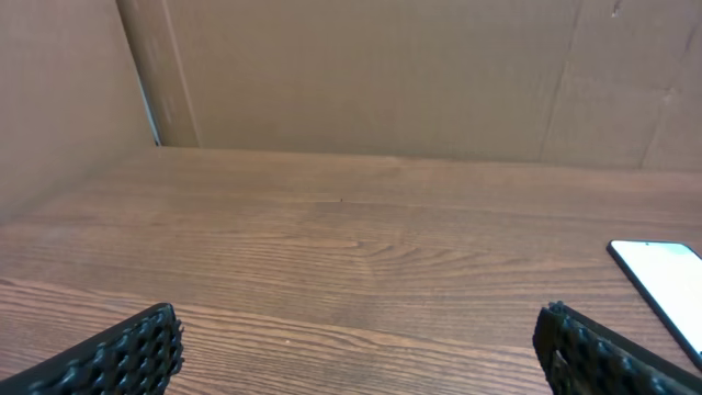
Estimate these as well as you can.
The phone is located 0.386 m from the end effector's fingertips.
